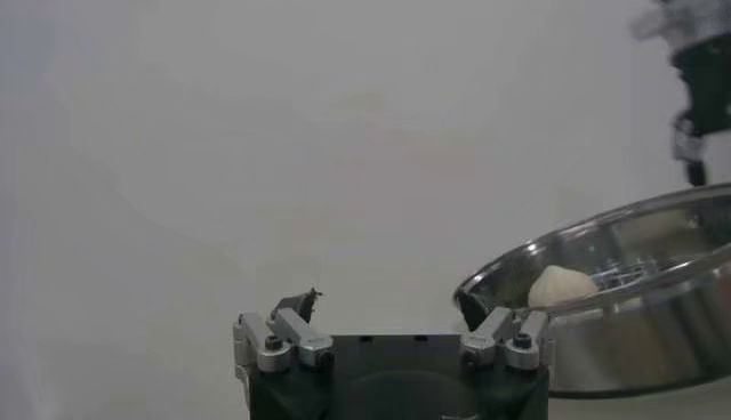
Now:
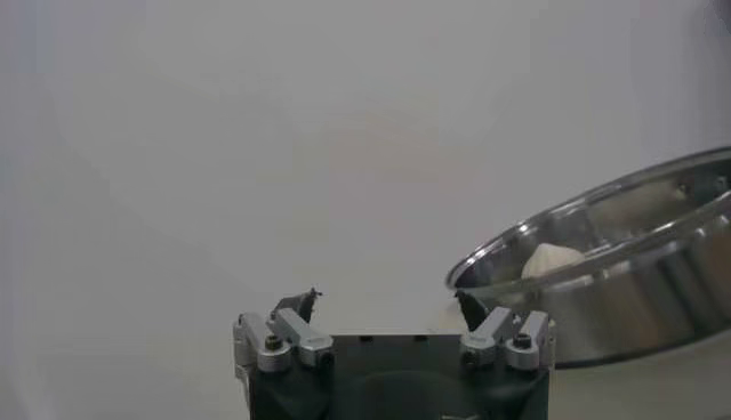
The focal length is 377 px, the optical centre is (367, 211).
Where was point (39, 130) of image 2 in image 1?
[54, 124]
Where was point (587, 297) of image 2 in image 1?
[596, 330]
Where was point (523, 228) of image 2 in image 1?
[532, 248]
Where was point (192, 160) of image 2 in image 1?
[203, 160]
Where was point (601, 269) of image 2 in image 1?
[612, 304]
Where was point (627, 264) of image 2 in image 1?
[639, 300]
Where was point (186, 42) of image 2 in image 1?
[203, 43]
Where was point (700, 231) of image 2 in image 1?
[715, 271]
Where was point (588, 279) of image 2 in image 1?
[598, 312]
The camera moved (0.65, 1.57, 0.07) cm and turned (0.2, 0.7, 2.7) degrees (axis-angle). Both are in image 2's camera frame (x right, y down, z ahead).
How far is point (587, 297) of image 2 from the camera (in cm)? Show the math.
In image 1: (596, 330)
Lens distortion: small
Corrected for the turn = (596, 330) rotated by (-0.2, -0.7, -2.7) degrees = (595, 320)
Shift in y = 320 - 297 = 23 px
Pixels from centre = 320 - 211 = 109 px
Depth = (focal length * move down - pixels from centre * move ahead) / shift = (377 * 1.57 - 109 * 0.07) / 23 = (591.89 - 7.63) / 23 = 584.26 / 23 = 25.4 cm
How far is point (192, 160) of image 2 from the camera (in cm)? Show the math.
In image 1: (203, 160)
Lens distortion: small
Corrected for the turn = (203, 160) rotated by (-0.2, -0.7, -2.7) degrees = (195, 169)
Shift in y = 169 - 160 = 9 px, too small to triangulate
Depth: about 66.0 cm
